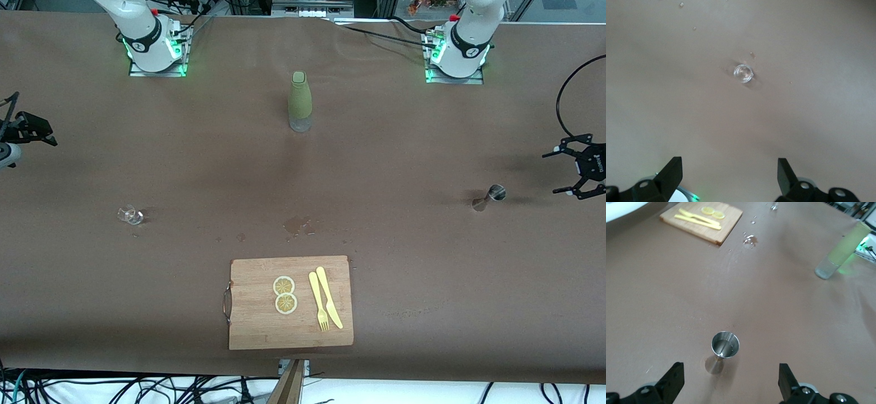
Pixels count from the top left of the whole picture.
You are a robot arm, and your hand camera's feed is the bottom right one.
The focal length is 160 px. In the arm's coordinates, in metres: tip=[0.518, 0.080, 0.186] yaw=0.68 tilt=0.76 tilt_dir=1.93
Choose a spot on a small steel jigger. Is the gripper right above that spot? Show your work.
Small steel jigger: at (725, 345)
Spot straight below the gripper: (709, 393)
Offset right in the image: about 0.010 m
Offset up in the image: about 0.064 m
Image right, in the arm's axes = (cos(yaw), sin(yaw)) = (cos(0.68), sin(0.68)) = (0.778, 0.629)
Image up, in the arm's axes = (-sin(yaw), cos(yaw)) = (-0.629, 0.778)
Move = offset right * image right + offset up * image up = 0.010 * (0.778, 0.629) + 0.064 * (-0.629, 0.778) = (-0.032, 0.056) m
New position = tip + move = (0.518, 0.080) + (-0.032, 0.056) = (0.486, 0.136) m
Distance to move = sqrt((-0.032)^2 + 0.056^2) = 0.064 m
Lined up (within 0.02 m)? 0.064 >= 0.02, so no
